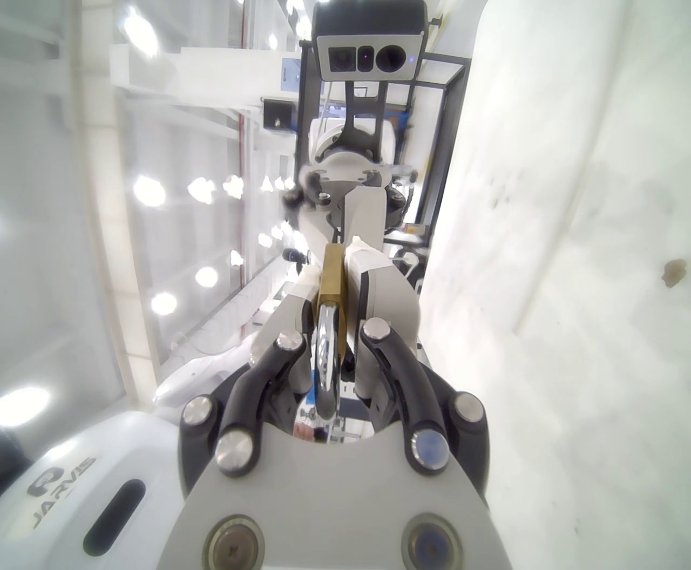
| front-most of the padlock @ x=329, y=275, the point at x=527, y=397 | the padlock @ x=329, y=275 |
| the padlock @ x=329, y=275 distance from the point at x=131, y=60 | 457.9 cm |
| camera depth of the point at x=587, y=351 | 15.9 cm |
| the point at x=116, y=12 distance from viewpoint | 272.6 cm |
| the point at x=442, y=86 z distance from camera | 136.2 cm |
